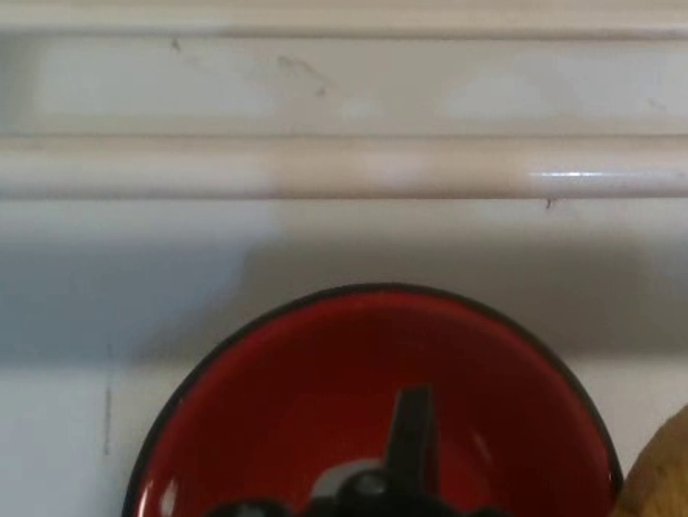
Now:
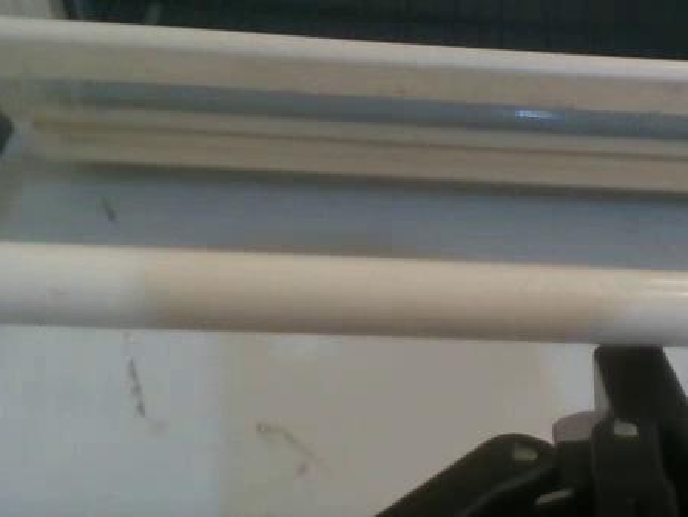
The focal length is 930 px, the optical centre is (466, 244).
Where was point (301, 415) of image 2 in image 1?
[317, 49]
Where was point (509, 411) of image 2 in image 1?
[504, 40]
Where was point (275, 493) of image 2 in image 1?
[299, 112]
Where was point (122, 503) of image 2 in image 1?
[169, 122]
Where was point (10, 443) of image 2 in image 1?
[67, 77]
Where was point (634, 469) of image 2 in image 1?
on the gripper
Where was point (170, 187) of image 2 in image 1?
out of view
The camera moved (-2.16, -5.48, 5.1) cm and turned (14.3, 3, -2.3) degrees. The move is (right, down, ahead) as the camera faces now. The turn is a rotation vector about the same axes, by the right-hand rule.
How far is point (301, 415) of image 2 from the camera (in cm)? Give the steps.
Same point in image 1: (317, 49)
Lens distortion: small
Without the rotation = (317, 49) rotated by (-14.3, -3, 2.3) degrees = (273, 276)
Shift in y = 276 - 415 = -139 px
Pixels from centre = 276 - 244 = 32 px
Depth = (focal length · move down - pixels from centre · move ahead) / shift = (930 · (-5.48) - 32 · 5.1) / (-139) = (-5096.4 - 163.2) / (-139) = -5259.6 / (-139) = 37.8 cm
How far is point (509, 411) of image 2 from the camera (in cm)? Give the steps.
Same point in image 1: (504, 40)
Lens distortion: small
Without the rotation = (504, 40) rotated by (-14.3, -3, 2.3) degrees = (458, 276)
Shift in y = 276 - 411 = -135 px
Pixels from centre = 276 - 244 = 32 px
Depth = (focal length · move down - pixels from centre · move ahead) / shift = (930 · (-5.48) - 32 · 5.1) / (-135) = (-5096.4 - 163.2) / (-135) = -5259.6 / (-135) = 39.0 cm
